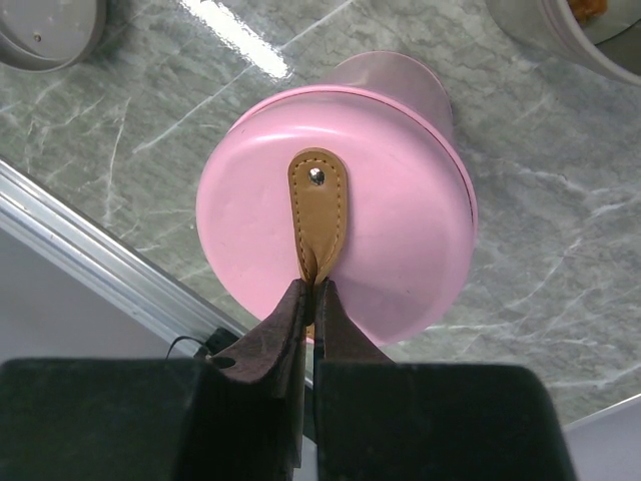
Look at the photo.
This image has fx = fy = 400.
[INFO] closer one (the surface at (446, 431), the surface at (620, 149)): the surface at (446, 431)
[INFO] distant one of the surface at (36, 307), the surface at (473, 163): the surface at (36, 307)
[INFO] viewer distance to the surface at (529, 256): 317 millimeters
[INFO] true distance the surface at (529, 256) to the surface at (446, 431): 326 millimeters
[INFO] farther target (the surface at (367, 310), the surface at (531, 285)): the surface at (531, 285)
